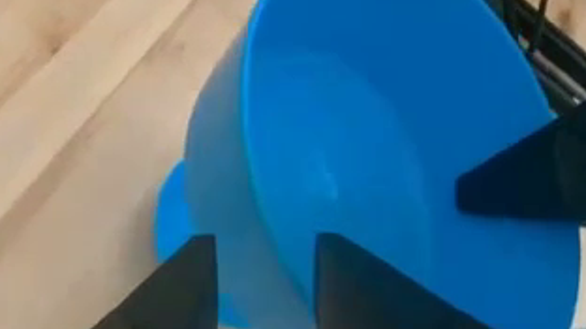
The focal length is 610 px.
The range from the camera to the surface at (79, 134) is 38.9cm.
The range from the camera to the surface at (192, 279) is 8.2cm.
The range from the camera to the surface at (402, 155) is 21.2cm.
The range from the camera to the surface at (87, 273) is 36.4cm.
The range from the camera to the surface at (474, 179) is 20.0cm.
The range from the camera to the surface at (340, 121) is 20.1cm.
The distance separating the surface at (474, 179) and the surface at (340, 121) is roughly 4.5cm.
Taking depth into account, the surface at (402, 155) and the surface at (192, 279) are 14.0cm apart.
